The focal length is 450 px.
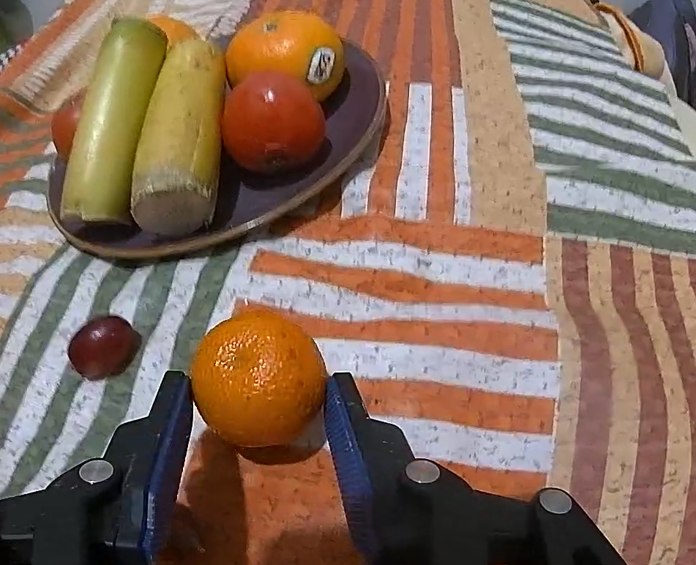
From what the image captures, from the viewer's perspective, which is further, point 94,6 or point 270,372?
point 94,6

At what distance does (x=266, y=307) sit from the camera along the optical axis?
0.157 meters

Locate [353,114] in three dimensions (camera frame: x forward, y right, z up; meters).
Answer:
(0.209, 0.005, 0.081)

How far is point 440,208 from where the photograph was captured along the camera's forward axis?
0.179 metres

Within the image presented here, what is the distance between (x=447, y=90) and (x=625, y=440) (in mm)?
194

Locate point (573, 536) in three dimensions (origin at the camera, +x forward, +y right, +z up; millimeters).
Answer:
(61, 41, -42)

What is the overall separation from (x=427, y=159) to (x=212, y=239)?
100 millimetres

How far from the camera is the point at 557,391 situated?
136 mm

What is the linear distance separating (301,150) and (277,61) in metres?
0.053

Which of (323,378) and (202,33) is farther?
(202,33)

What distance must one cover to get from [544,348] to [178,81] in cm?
18.2

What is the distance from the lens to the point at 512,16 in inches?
12.26

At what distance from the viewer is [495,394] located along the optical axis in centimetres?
13.7

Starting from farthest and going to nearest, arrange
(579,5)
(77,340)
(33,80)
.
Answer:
(579,5) → (33,80) → (77,340)

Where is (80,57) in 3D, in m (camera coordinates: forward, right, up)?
(0.313, -0.227, 0.204)

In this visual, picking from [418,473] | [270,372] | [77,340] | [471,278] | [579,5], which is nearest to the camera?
[418,473]

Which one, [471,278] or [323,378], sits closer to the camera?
[323,378]

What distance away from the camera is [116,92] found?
0.576ft

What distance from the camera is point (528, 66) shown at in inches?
9.88

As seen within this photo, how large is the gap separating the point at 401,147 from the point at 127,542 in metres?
0.187

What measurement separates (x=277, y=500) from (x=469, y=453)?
0.193 feet

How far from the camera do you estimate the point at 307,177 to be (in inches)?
7.27

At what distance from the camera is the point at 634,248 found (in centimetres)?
17.1
